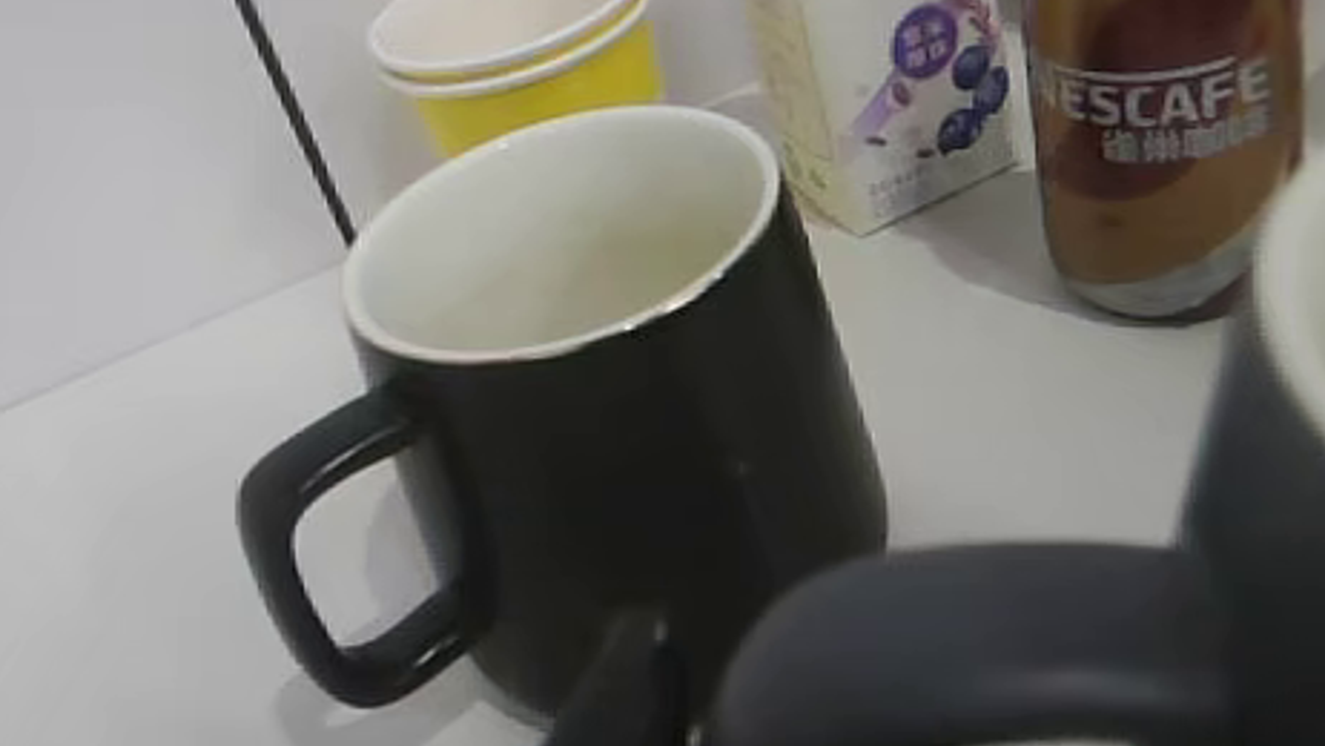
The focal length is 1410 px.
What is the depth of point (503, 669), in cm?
26.2
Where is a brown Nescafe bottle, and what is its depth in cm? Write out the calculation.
Location: (1162, 15)
Edge pixels: (1028, 10), (1297, 10)
Size in the image = 1297 - 1028 = 269 px
Real size: about 5.3 cm
Depth = focal length * real size / size in the image = 1410 * 5.3 / 269 = 27.8 cm
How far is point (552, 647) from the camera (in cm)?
25.0
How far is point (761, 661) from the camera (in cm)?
9.4
